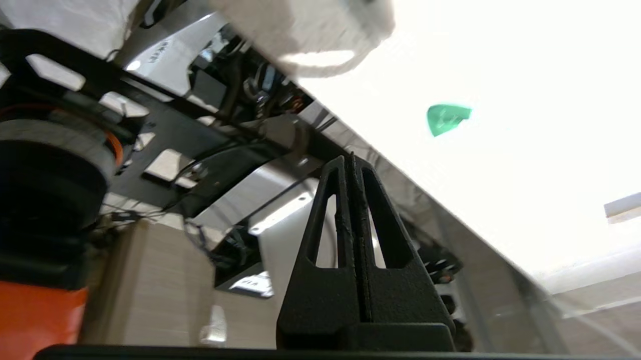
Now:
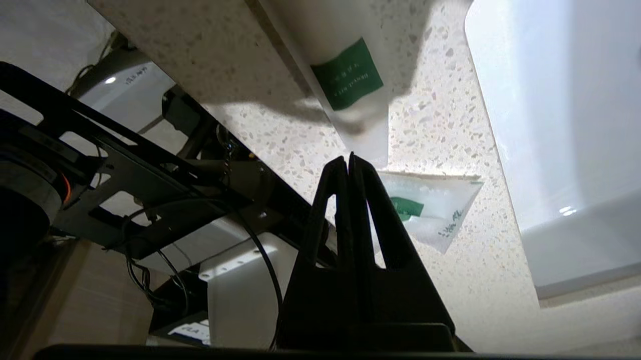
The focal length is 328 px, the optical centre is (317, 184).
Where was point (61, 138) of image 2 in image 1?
[103, 99]
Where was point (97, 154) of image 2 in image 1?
[138, 113]
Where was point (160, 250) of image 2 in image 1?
[211, 205]
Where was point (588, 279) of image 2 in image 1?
out of view
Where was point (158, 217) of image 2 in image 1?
[204, 171]
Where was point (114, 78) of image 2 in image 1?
[139, 58]
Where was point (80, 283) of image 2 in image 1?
[146, 261]
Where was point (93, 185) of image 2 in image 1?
[138, 147]
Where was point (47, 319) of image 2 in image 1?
[125, 294]
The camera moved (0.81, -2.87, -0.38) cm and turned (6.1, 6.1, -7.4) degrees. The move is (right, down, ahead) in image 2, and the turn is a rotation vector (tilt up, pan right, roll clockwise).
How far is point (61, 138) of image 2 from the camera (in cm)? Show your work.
In image 1: (103, 99)
Lens distortion: small
Without the rotation = (103, 99) rotated by (-6.1, -6.1, 7.4) degrees = (68, 100)
Parallax in y = 100 - 138 = -38 px
Pixels from centre = 100 - 184 = -84 px
Depth = (focal length × move down - pixels from centre × move ahead) / parallax = (328 × (-2.87) - (-84) × (-0.38)) / (-38) = (-941.36 - 31.92) / (-38) = -973.28 / (-38) = 25.6 cm
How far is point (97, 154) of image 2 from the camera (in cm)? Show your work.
In image 1: (138, 113)
Lens distortion: small
Without the rotation = (138, 113) rotated by (-6.1, -6.1, 7.4) degrees = (104, 120)
Parallax in y = 120 - 154 = -34 px
Pixels from centre = 120 - 184 = -64 px
Depth = (focal length × move down - pixels from centre × move ahead) / parallax = (328 × (-2.87) - (-64) × (-0.38)) / (-34) = (-941.36 - 24.32) / (-34) = -965.68 / (-34) = 28.4 cm
